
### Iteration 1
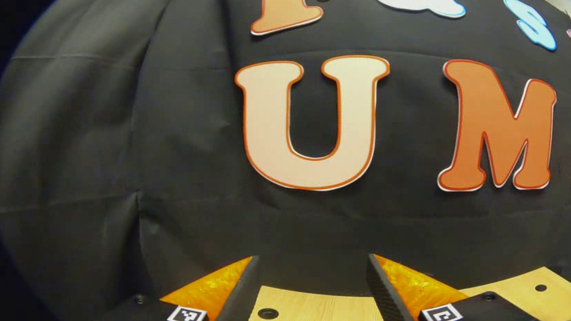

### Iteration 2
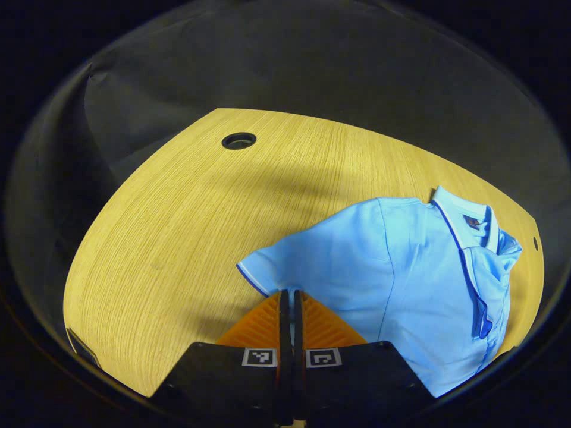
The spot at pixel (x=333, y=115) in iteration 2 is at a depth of 34.2cm.
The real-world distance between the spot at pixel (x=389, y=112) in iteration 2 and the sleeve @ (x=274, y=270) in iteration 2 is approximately 38.1cm.
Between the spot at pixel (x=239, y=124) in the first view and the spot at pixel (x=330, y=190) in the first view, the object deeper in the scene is the spot at pixel (x=239, y=124) in the first view.
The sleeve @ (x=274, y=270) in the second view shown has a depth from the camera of 16.1cm.
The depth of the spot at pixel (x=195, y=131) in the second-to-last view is 55.2cm.
